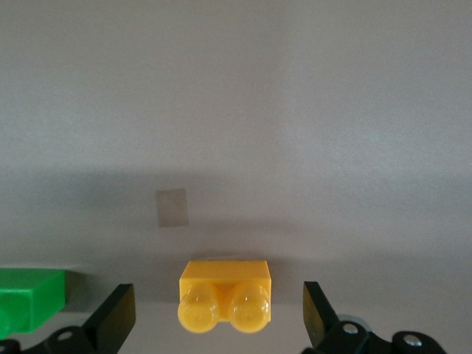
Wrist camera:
Can you tell me which way the gripper should slide sideways to avoid the green brick located at <30, 298>?
Right.
To get to the green brick located at <30, 298> in this view, which way must the yellow block located at <225, 298> slide, left or right?
Left.
Would 4 centimeters of travel straight ahead put the fingertips short of the green brick located at <30, 298>?
No.
